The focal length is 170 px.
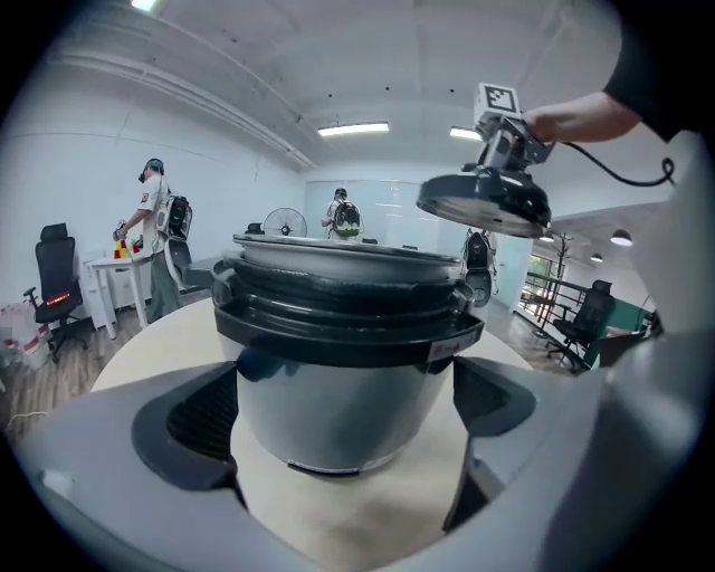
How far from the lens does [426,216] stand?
3443 millimetres

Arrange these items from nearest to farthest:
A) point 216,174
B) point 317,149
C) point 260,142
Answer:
point 216,174
point 260,142
point 317,149

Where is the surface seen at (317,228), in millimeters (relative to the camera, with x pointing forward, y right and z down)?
(4236, -972, -1458)

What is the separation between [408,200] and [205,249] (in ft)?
13.620

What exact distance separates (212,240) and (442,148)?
5.064m

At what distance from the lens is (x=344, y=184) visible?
12.489 ft

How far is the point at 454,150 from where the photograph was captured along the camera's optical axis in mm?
2863

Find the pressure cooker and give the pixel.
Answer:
[346,335]

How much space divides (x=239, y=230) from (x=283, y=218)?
947 millimetres

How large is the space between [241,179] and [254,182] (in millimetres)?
302

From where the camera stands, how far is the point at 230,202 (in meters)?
2.500

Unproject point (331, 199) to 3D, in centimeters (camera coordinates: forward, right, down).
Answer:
(398.4, -60.0, -214.9)

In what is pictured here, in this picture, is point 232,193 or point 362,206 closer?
point 232,193

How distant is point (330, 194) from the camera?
396.6 cm

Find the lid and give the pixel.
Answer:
(486, 202)

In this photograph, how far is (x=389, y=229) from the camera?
375.0 centimetres

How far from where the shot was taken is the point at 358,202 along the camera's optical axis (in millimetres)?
3815

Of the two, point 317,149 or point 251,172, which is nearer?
point 251,172

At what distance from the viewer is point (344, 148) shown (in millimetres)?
3558
